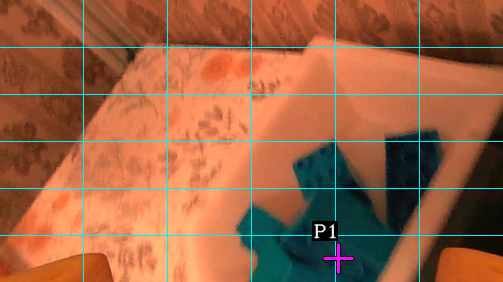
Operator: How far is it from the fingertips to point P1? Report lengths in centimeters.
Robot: 12.2cm
